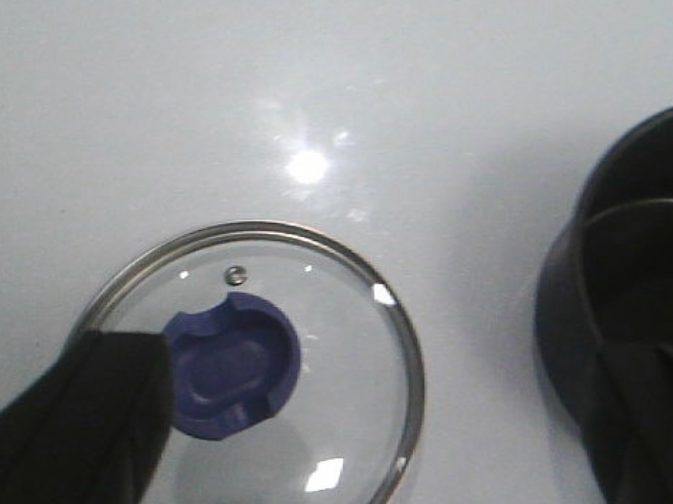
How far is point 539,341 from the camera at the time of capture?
341 mm

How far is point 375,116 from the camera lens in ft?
1.32

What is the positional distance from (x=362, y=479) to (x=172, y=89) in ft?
0.79

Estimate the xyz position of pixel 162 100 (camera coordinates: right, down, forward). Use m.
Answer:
(-0.099, -0.087, 0.406)

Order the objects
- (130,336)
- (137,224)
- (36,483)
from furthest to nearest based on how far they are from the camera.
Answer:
(137,224), (130,336), (36,483)

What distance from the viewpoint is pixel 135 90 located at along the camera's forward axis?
40.9 cm

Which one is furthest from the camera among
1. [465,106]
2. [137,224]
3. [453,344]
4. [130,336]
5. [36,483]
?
[465,106]

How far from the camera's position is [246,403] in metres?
0.29

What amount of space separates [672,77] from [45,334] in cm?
37.5

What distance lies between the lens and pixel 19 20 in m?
0.43

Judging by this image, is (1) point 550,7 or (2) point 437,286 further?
(1) point 550,7

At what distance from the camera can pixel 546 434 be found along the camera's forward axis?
1.098ft

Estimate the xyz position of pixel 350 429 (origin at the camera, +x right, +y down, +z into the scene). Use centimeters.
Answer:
(0.7, 8.4, 33.7)

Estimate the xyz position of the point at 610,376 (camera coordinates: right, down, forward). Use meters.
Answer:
(0.038, 0.017, 0.096)

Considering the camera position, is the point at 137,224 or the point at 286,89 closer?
the point at 137,224

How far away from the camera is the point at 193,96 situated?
40.7 cm

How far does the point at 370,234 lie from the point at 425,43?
13.2 cm

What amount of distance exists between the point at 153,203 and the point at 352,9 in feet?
0.56

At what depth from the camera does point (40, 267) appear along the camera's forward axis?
36.9 cm

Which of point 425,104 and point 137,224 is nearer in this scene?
point 137,224

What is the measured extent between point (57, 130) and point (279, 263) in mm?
148

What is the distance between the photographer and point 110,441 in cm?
8.4

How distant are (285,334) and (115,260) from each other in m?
0.12
